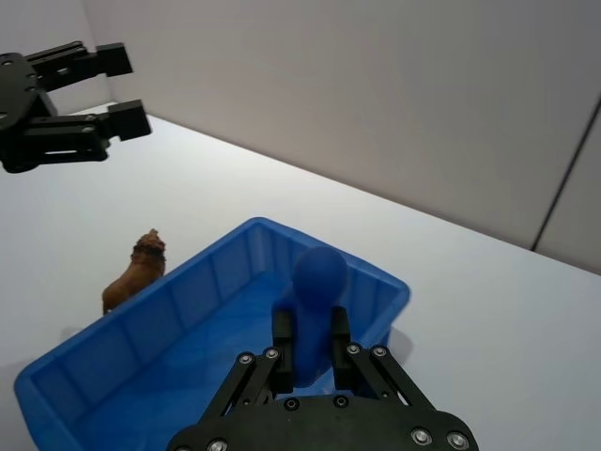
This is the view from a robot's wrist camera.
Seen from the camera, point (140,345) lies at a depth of 31.3 cm.
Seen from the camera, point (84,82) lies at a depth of 81.8 cm.
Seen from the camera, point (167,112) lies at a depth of 78.1 cm.
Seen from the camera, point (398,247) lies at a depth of 45.3 cm.
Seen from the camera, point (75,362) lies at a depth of 27.0 cm.
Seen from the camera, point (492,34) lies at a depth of 37.0 cm.
